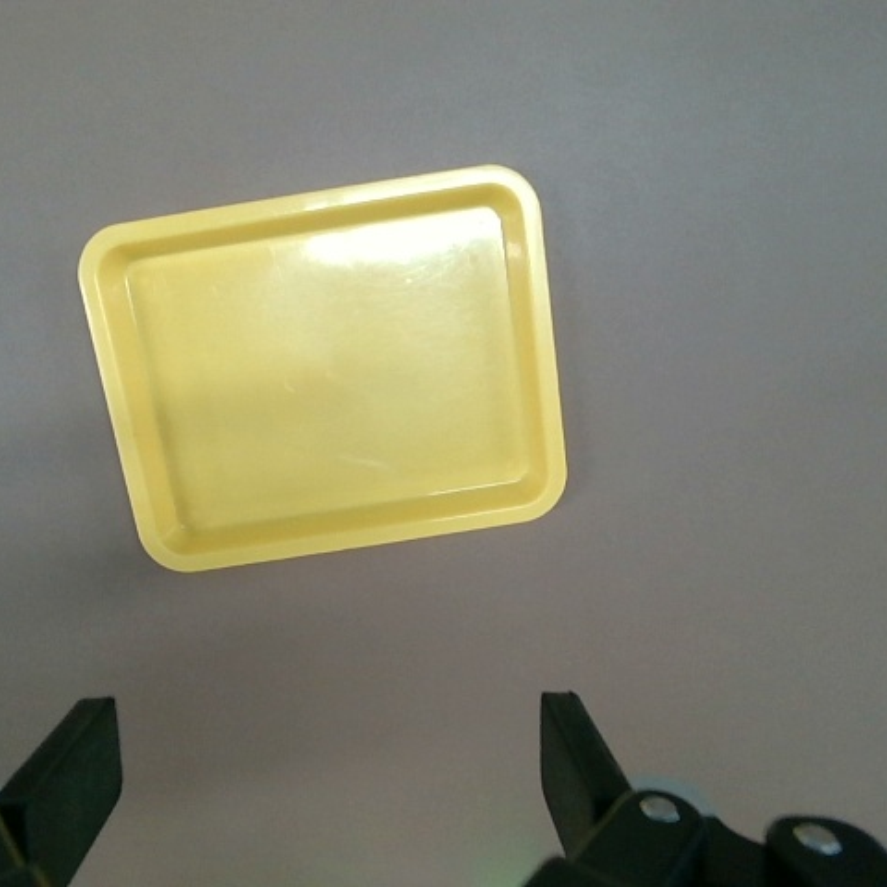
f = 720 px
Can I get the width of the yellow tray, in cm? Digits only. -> 33.4
